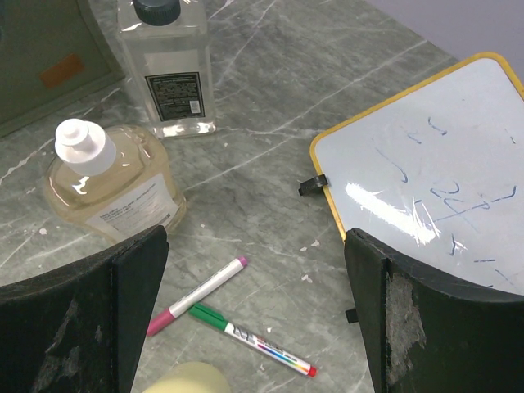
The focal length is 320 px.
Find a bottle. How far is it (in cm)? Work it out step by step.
Pixel: (164, 38)
Edge pixels: (130, 70), (209, 62)
Apparent span = sqrt((209 - 130)**2 + (70 - 62)**2) = 79 px
Actual span ~ 7.1 cm
Distance = focal length * actual span / apparent span = 320 * 7.1 / 79 = 28.8 cm
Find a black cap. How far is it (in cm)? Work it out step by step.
Pixel: (157, 16)
Edge pixels: (136, 13), (179, 13)
Apparent span = 179 - 136 = 43 px
Actual span ~ 3.3 cm
Distance = focal length * actual span / apparent span = 320 * 3.3 / 43 = 24.6 cm
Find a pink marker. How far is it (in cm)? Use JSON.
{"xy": [162, 319], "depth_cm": 32.0}
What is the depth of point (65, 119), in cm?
39.9
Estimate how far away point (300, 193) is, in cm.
38.5
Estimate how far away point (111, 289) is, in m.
0.092
